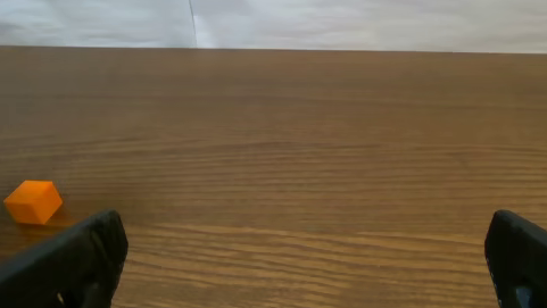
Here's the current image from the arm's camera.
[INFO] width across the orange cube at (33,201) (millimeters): 44
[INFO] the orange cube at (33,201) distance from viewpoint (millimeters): 313
